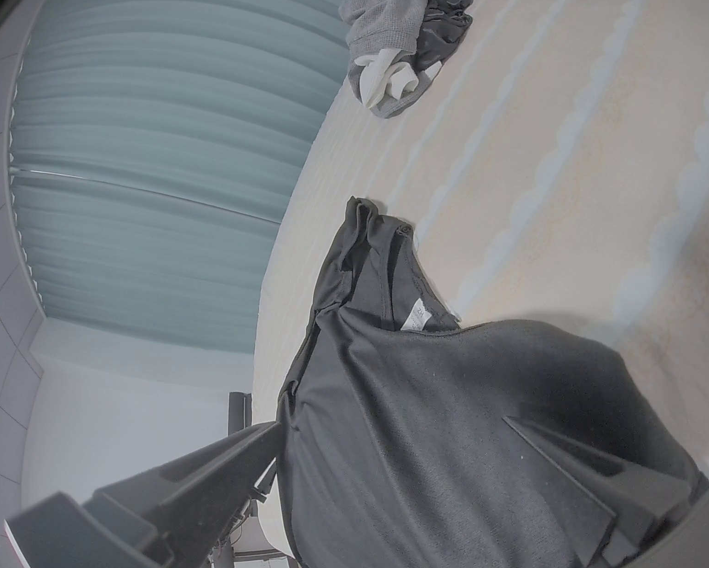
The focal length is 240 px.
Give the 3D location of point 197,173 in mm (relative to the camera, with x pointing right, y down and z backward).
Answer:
(-1007, -709, -1327)

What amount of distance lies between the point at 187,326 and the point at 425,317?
2.632 meters

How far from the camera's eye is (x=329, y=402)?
277 mm

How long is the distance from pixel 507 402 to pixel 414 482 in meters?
0.096

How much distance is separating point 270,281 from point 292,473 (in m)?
0.907

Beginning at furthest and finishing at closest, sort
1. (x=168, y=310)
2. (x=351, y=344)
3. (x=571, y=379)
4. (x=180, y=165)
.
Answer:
(x=168, y=310) → (x=180, y=165) → (x=351, y=344) → (x=571, y=379)

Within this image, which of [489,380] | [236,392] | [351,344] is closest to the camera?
[489,380]

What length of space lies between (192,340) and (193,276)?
0.874 meters

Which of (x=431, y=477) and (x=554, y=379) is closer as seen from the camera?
(x=554, y=379)

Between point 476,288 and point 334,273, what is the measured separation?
0.635 feet

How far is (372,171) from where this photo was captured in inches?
12.65

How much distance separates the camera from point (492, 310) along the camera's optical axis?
0.123 meters

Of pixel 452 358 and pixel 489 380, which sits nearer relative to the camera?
pixel 489 380

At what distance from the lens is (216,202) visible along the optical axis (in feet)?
4.869

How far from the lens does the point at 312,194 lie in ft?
2.265

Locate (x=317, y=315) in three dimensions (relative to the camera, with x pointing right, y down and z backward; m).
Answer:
(-0.050, 0.042, -0.316)

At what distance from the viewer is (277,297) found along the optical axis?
0.804 metres

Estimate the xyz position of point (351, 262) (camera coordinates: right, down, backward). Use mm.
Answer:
(-4, -24, -275)

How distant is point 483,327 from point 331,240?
333mm

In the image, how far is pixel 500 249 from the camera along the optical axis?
0.412ft

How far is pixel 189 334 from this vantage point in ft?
7.171

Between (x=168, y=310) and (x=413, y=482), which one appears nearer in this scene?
(x=413, y=482)

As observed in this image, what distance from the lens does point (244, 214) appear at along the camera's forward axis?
158.7 cm
